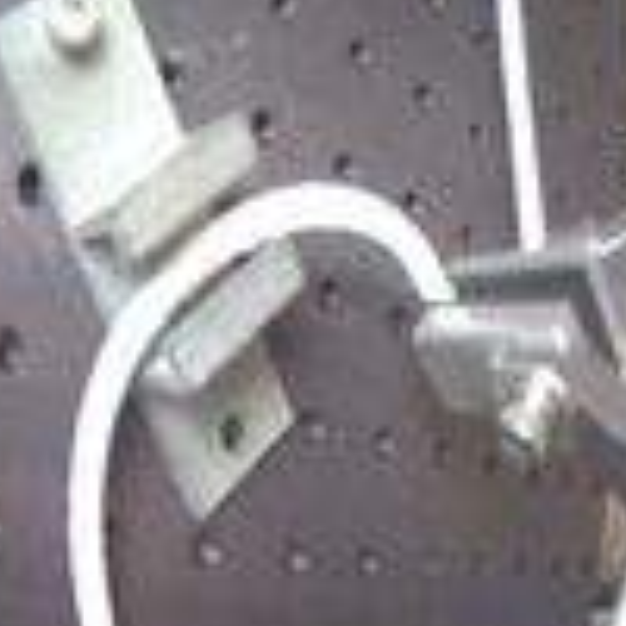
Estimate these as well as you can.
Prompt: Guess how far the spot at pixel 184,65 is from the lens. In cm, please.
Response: 13.5 centimeters

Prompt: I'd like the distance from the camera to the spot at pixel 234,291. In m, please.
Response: 0.111 meters

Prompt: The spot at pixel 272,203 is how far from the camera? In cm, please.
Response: 12.5 centimeters

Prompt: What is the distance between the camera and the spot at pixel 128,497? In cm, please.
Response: 12.7 centimeters

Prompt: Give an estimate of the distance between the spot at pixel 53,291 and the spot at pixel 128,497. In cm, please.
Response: 3.5 centimeters

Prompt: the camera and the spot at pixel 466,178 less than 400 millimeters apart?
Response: Yes

